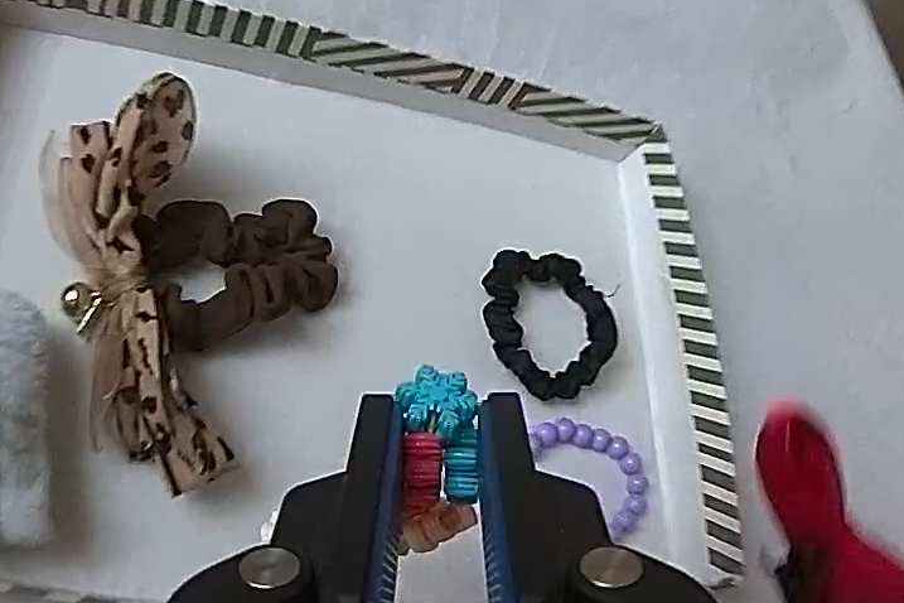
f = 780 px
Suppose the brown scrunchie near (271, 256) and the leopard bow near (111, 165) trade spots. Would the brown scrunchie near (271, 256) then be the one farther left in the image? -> yes
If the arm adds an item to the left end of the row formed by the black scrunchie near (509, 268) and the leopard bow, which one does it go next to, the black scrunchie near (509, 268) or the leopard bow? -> the leopard bow
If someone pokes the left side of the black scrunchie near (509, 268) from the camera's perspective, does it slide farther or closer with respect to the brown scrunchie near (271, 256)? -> farther
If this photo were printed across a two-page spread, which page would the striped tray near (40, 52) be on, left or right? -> left
